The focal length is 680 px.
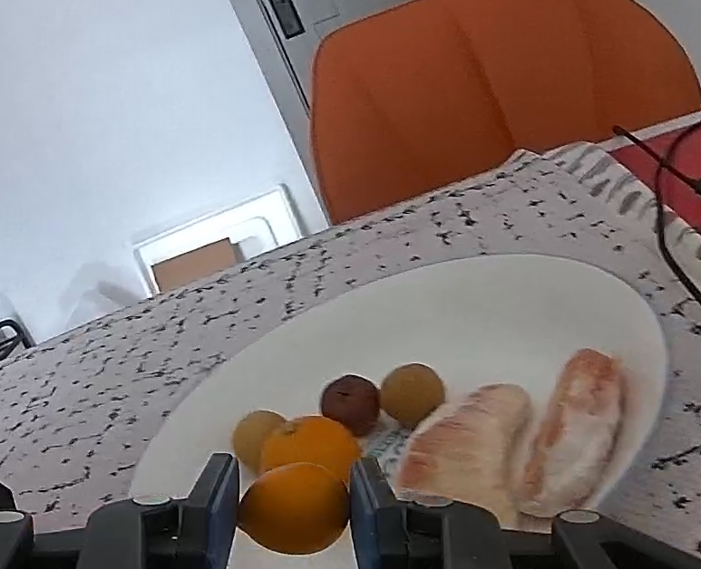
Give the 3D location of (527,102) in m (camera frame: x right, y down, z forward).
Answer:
(0.215, -0.219, 0.781)

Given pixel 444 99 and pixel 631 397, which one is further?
pixel 444 99

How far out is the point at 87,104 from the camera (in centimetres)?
168.1

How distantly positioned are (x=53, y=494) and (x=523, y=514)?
0.256 m

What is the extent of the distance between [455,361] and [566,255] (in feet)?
0.382

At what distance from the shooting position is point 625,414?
19.9cm

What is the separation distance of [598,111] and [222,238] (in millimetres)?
1236

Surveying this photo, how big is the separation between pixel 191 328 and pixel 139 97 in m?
1.390

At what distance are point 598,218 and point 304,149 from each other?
4.611 ft

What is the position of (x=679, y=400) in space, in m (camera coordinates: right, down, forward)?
(0.121, 0.041, 0.224)

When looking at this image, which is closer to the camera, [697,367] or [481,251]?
[697,367]

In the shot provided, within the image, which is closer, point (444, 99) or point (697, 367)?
point (697, 367)

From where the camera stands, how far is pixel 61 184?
1.763 m

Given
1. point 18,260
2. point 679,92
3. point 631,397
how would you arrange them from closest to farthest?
1. point 631,397
2. point 679,92
3. point 18,260

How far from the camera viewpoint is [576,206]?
409 millimetres

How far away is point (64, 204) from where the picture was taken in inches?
70.35

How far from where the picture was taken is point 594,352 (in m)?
0.221

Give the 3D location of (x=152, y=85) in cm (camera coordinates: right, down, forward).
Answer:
(-50.9, -52.5, 166.8)

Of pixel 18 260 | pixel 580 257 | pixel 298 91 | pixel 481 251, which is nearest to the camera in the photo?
pixel 580 257

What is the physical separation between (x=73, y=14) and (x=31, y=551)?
5.949 feet

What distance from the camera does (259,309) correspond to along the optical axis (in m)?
0.455

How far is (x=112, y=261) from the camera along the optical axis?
72.94 inches

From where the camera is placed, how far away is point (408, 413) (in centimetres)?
26.1
